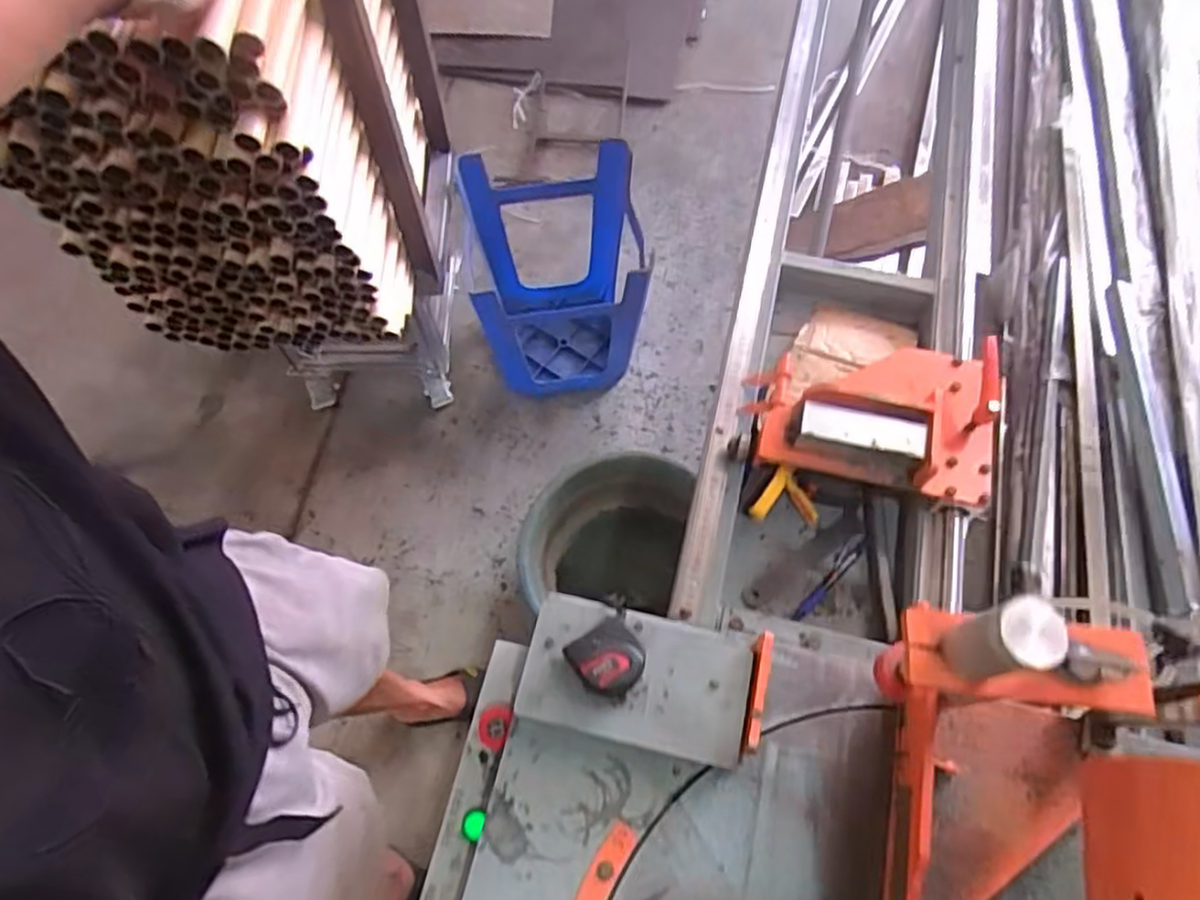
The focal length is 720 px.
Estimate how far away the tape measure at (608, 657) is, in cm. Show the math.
Edges: (582, 634), (624, 696)
Actual span: about 6.8 cm
Span in the image = sqrt((624 - 582)^2 + (696 - 634)^2) = 75 px
Depth = focal length * actual span / span in the image = 720 * 6.8 / 75 = 65.3 cm
